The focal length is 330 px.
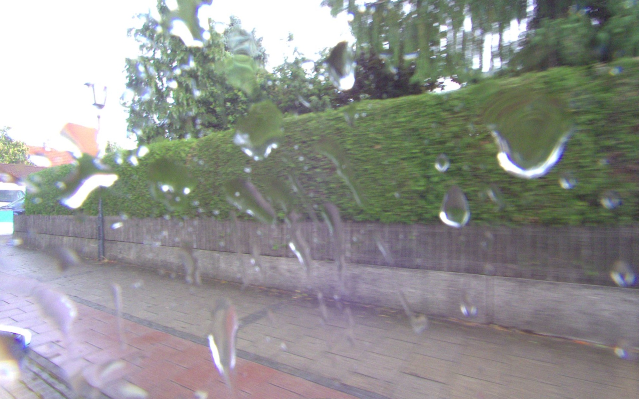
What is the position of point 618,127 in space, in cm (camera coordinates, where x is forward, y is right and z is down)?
(288, 263, -66)

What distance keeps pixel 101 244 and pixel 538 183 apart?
28.8ft

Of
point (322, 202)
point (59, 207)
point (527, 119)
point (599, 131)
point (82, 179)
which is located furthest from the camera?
point (59, 207)

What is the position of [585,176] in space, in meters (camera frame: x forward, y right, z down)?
(3.03, 2.46, -0.26)

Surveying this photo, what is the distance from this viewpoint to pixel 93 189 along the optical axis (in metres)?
8.41

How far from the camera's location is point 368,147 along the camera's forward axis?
4.15m

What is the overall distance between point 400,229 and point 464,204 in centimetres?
95

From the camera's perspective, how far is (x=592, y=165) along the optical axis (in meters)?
2.99

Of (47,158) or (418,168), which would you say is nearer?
(418,168)

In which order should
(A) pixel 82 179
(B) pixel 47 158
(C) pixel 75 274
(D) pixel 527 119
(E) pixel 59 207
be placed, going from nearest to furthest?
1. (D) pixel 527 119
2. (C) pixel 75 274
3. (A) pixel 82 179
4. (E) pixel 59 207
5. (B) pixel 47 158

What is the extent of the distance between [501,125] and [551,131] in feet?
1.43

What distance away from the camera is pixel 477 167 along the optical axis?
3.47 m

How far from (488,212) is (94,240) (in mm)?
9107

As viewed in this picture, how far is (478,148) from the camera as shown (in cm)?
350

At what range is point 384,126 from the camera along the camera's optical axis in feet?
13.3

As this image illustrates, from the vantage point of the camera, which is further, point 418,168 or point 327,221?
point 327,221

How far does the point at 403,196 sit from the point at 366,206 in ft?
1.64

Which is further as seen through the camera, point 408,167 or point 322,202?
point 322,202

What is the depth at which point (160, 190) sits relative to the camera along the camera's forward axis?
657cm

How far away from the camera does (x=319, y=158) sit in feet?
14.7

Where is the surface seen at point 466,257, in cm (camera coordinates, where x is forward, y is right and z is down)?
(364, 163, 56)

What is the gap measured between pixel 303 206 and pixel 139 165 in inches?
172

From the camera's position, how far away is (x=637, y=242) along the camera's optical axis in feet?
10.1
